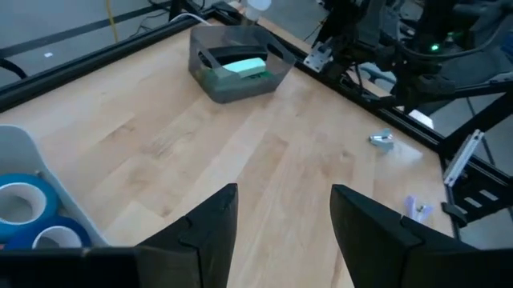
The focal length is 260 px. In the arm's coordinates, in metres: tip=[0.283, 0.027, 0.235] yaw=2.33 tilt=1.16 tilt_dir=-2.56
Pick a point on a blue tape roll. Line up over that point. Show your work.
Blue tape roll: pixel (13, 181)
Where the gripper would land: below the image
Gap right in the image ~ -0.189 m
Gap up in the image ~ 0.087 m
Image right, in the arm's axes = (cos(yaw), sin(yaw)) = (cos(2.33), sin(2.33)) = (-0.688, 0.725)
Image up, in the arm's axes = (-sin(yaw), cos(yaw)) = (-0.725, -0.688)
Move = gap right * image right + gap up * image up = -0.189 * (-0.688, 0.725) + 0.087 * (-0.725, -0.688) = (0.067, -0.197) m
Target = tip + move = (0.283, 0.027) + (0.067, -0.197) = (0.350, -0.170) m
Length of the move = sqrt(0.067**2 + (-0.197)**2) = 0.208 m
Lined up to begin with (within 0.02 m)? 0.208 >= 0.02, so no
